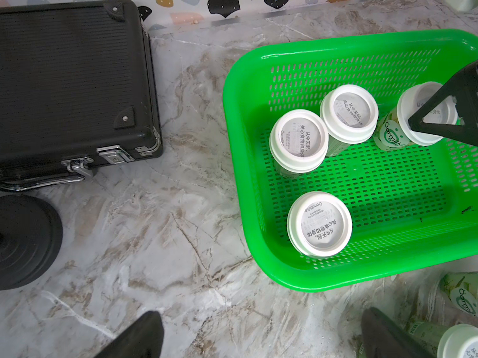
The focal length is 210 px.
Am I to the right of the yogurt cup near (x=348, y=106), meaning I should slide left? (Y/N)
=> N
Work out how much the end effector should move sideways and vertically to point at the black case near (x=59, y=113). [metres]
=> 0.241 metres to the left and 0.056 metres up in the end effector's frame.
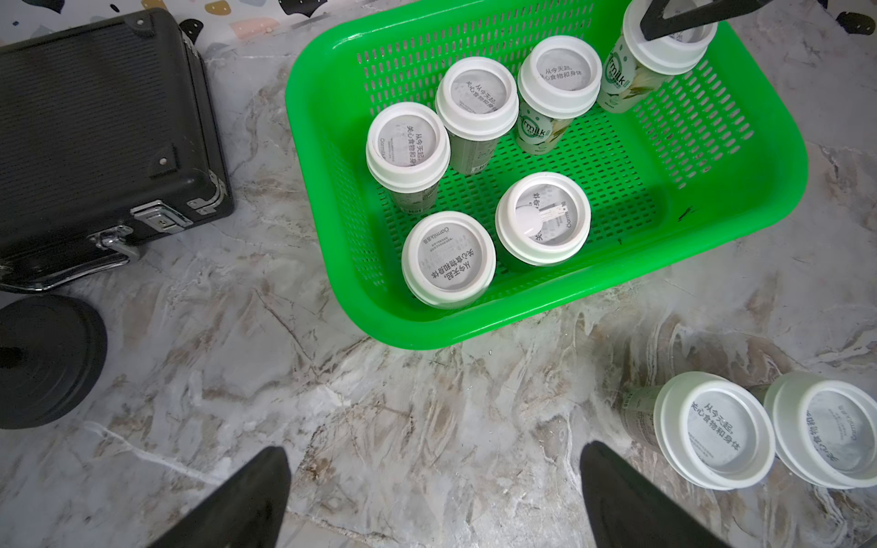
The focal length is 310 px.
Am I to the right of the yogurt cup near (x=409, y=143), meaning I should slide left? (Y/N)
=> Y
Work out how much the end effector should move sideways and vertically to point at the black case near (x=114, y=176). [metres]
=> 0.273 metres to the left and 0.046 metres up in the end effector's frame.
